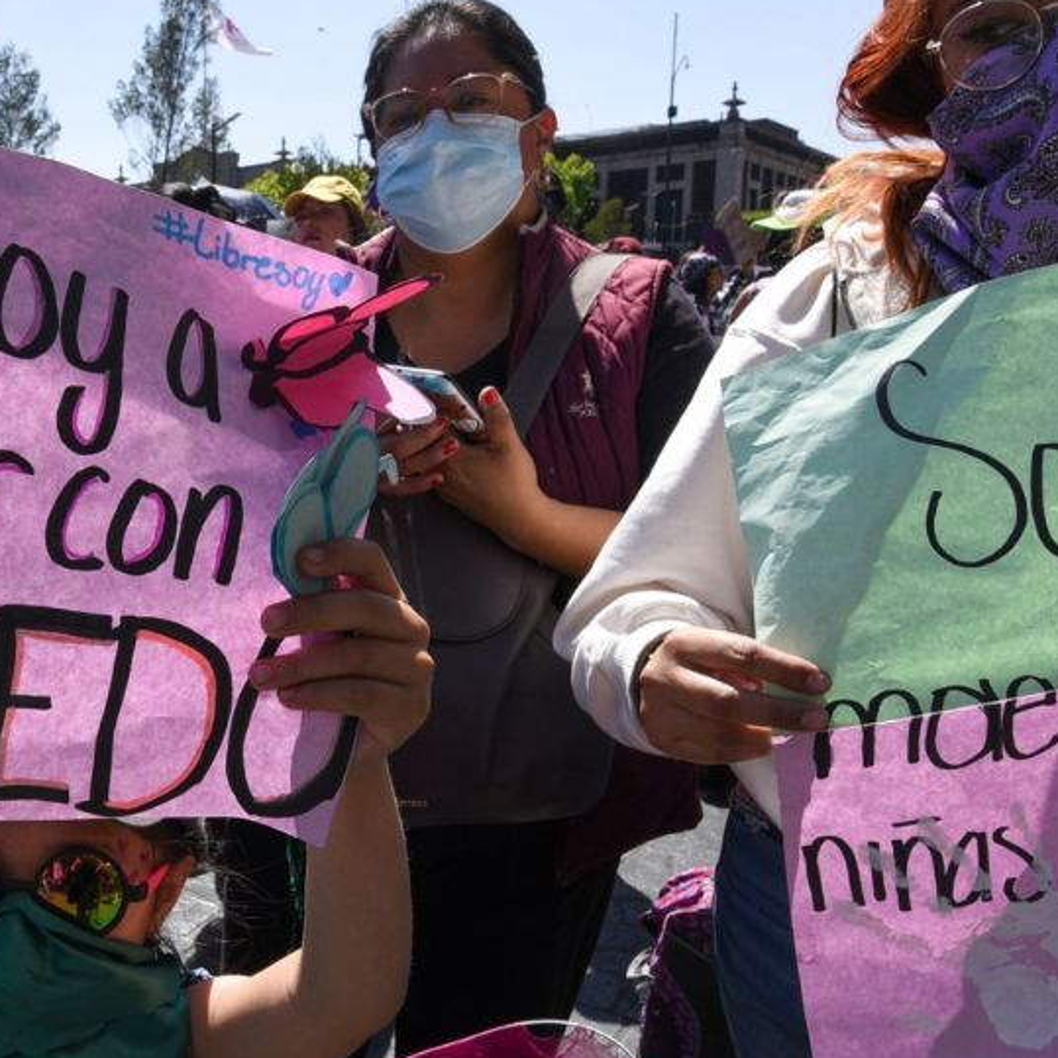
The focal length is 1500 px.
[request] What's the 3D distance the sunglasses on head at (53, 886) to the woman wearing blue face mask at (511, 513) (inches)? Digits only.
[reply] 17
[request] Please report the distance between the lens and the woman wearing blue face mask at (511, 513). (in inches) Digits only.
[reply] 44
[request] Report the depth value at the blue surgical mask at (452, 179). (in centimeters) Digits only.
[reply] 128
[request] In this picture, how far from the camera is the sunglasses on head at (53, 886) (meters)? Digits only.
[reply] 0.87
